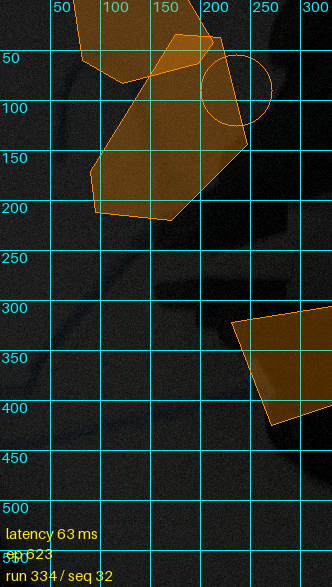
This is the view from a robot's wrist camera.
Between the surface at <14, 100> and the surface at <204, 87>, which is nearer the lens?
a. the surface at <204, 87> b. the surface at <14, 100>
a
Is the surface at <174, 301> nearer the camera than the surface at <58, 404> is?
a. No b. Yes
b
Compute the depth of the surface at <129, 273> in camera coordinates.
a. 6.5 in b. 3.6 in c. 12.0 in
a
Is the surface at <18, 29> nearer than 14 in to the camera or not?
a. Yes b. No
a
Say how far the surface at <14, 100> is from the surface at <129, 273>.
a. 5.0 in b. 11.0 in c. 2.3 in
a
